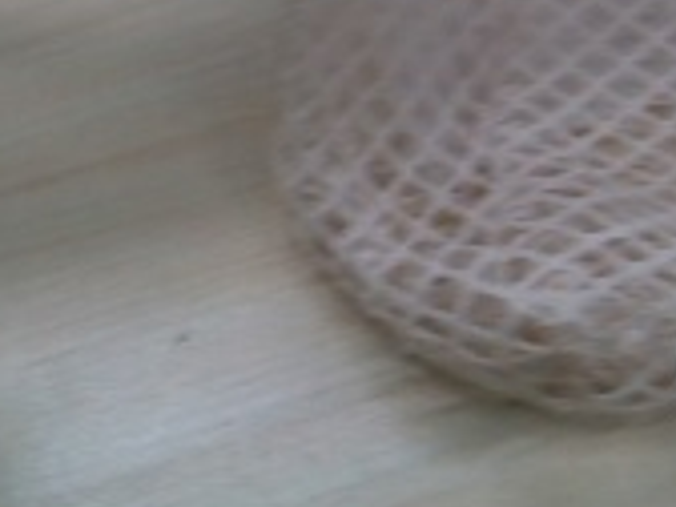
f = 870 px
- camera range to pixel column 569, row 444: 11.7cm.
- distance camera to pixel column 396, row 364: 11.9cm.
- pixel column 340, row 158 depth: 12.6cm.
